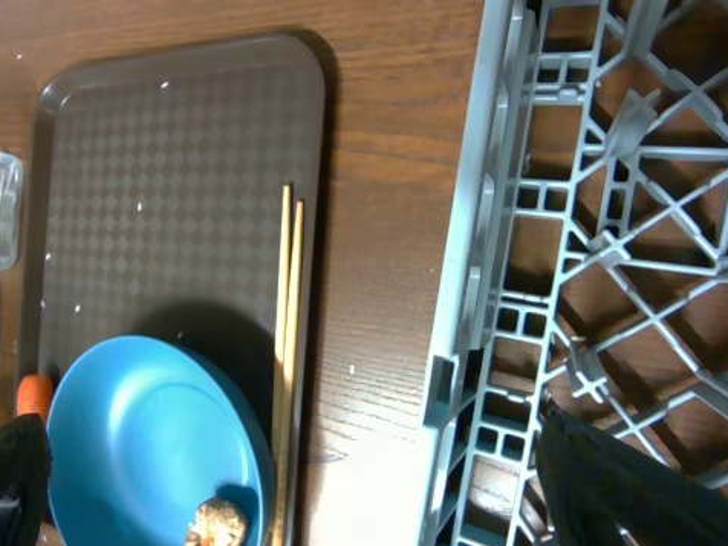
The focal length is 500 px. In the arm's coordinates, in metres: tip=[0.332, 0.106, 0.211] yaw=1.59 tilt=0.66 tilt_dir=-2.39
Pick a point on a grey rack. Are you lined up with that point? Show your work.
Grey rack: at (611, 147)
Spot straight below the gripper: (437, 369)
Error right in the picture ≈ 0.068 m
Error up in the picture ≈ 0.098 m
Picture right, in the arm's axes = (cos(yaw), sin(yaw)) = (cos(1.59), sin(1.59)) = (-0.019, 1.000)
Picture up, in the arm's axes = (-sin(yaw), cos(yaw)) = (-1.000, -0.019)
Move = error right × picture right + error up × picture up = 0.068 × (-0.019, 1.000) + 0.098 × (-1.000, -0.019) = (-0.099, 0.066) m
Target = tip + move = (0.332, 0.106) + (-0.099, 0.066) = (0.233, 0.172) m
Length of the move = √((-0.099)² + 0.066²) = 0.119 m
Lined up (within 0.02 m)? 0.119 ≥ 0.02, so no
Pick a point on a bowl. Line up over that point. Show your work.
Bowl: at (155, 433)
Spot straight below the gripper: (437, 369)
Error right in the picture ≈ -0.242 m
Error up in the picture ≈ -0.081 m
Picture right, in the arm's axes = (cos(yaw), sin(yaw)) = (cos(1.59), sin(1.59)) = (-0.019, 1.000)
Picture up, in the arm's axes = (-sin(yaw), cos(yaw)) = (-1.000, -0.019)
Move = error right × picture right + error up × picture up = -0.242 × (-0.019, 1.000) + (-0.081) × (-1.000, -0.019) = (0.086, -0.240) m
Target = tip + move = (0.332, 0.106) + (0.086, -0.240) = (0.418, -0.134) m
Length of the move = √(0.086² + (-0.240)²) = 0.255 m
Lined up already (within 0.02 m)? 0.255 ≥ 0.02, so no
